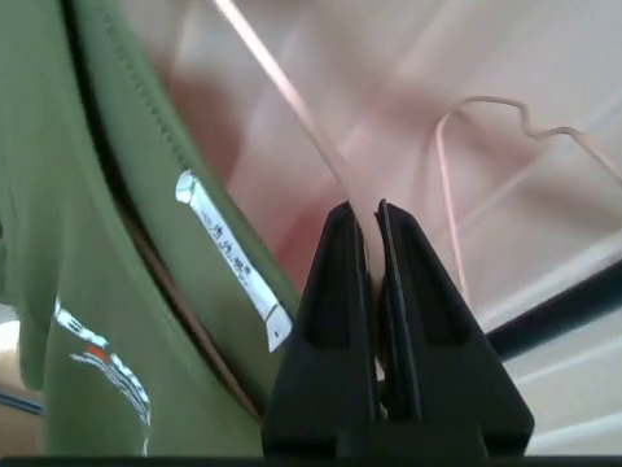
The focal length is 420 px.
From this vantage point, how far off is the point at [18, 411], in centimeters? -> 83.3 cm
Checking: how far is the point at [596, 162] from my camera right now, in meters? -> 0.405 m
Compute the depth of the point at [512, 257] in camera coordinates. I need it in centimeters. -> 54.5 cm
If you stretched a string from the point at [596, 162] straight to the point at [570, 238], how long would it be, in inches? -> 4.9 in
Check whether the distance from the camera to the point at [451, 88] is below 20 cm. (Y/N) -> N
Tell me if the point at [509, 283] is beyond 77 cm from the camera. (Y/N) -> N
